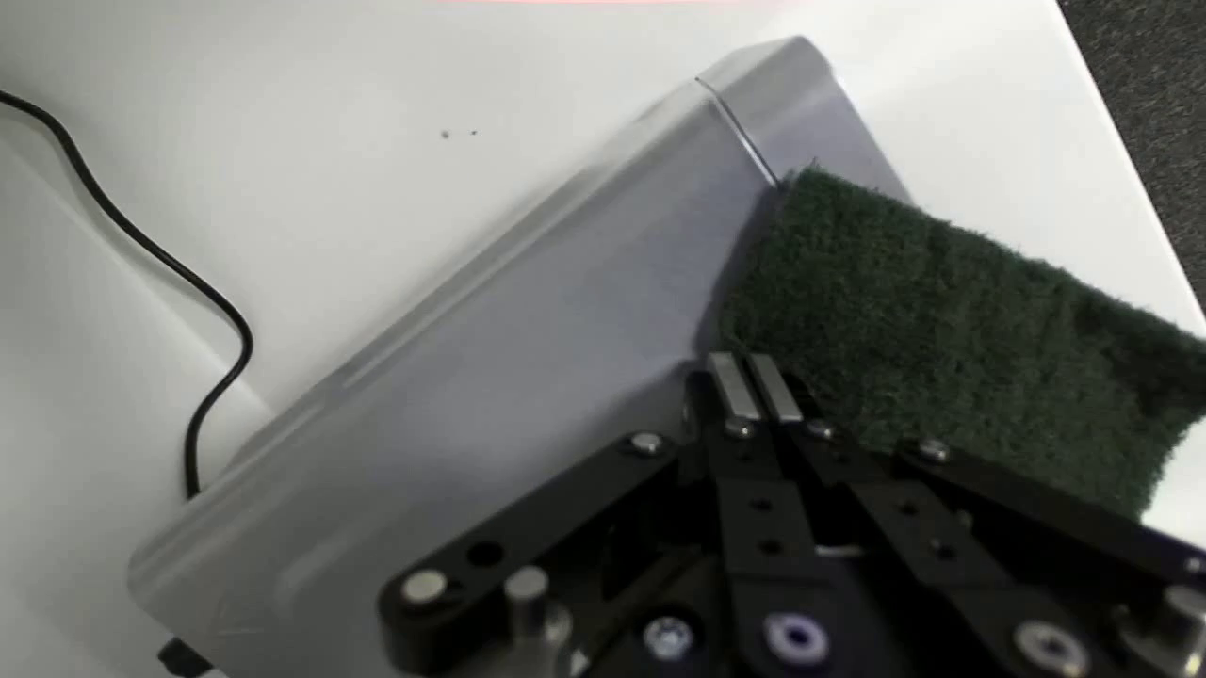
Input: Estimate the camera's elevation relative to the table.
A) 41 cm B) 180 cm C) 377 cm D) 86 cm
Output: A
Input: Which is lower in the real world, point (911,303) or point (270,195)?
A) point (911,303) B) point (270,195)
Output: B
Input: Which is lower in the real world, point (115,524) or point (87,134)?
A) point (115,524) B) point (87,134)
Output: B
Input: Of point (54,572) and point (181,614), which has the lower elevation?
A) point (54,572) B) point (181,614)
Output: A
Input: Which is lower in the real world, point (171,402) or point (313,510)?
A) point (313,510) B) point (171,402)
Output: B
